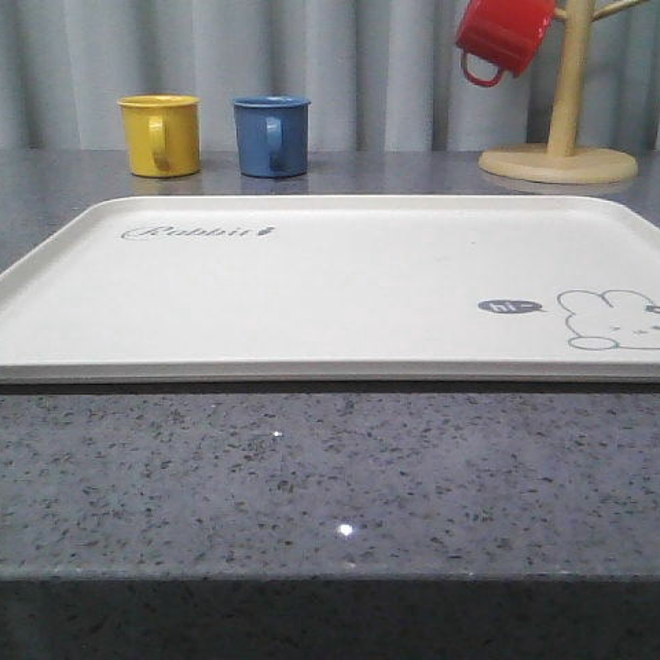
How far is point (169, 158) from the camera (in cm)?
62.5
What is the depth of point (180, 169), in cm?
63.5
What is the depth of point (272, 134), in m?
0.605
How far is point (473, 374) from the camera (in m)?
0.265
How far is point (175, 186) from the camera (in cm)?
63.9
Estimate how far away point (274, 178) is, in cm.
63.7
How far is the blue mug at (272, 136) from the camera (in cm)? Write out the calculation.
Edges: (238, 136), (307, 136)
Physical span ≈ 6.4 cm
Span in the image = 307 − 238 = 69 px
Focal length ≈ 680 px
Distance = focal length × physical span / span in the image = 680 × 6.4 / 69 = 63.1 cm
